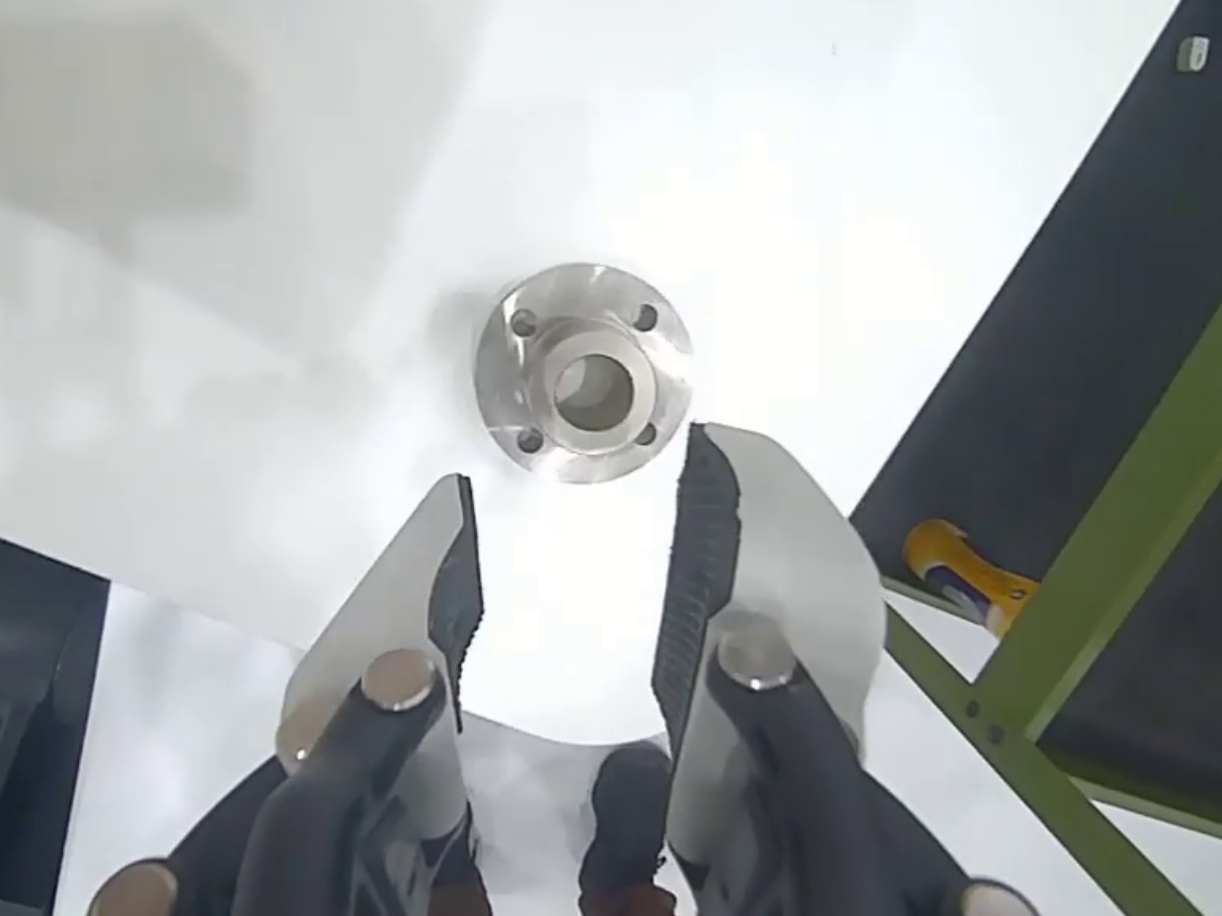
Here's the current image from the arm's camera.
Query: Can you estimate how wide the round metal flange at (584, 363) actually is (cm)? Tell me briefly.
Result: About 5.4cm.
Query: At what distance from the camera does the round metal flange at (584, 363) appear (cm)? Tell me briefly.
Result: Roughly 18.9cm.
